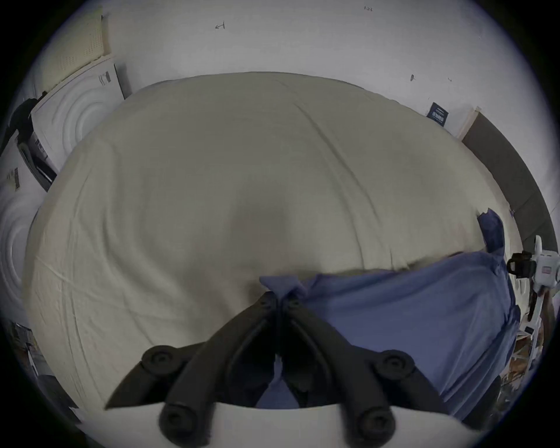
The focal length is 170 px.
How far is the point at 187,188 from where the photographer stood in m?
0.151

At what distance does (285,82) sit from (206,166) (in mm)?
468

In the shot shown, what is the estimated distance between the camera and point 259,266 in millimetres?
122

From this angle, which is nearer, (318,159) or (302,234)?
(302,234)

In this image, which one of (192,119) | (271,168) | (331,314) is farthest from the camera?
(192,119)

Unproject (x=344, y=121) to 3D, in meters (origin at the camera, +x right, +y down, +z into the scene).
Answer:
(0.121, -0.193, 0.257)

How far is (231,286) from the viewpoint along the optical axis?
11.2cm

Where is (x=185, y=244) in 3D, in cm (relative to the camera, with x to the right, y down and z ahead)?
(-8.0, 1.7, 12.4)

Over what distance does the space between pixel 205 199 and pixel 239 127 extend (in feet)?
0.448

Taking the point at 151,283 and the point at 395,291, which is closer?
the point at 151,283

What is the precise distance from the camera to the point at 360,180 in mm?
175

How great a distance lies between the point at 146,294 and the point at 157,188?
0.113 metres

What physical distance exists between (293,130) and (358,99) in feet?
1.272

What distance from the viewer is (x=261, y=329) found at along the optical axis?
0.073 metres

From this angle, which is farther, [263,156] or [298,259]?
[263,156]

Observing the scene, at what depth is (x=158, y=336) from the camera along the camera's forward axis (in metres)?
0.085

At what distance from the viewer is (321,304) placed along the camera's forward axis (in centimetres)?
13.3

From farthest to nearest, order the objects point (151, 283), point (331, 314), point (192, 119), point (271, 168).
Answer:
point (192, 119) > point (271, 168) > point (331, 314) > point (151, 283)

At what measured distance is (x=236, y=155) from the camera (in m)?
0.178

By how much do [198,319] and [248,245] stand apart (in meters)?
0.070

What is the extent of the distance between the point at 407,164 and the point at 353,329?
266 millimetres

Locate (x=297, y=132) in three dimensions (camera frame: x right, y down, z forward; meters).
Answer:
(0.024, -0.133, 0.214)

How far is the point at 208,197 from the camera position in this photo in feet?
0.485
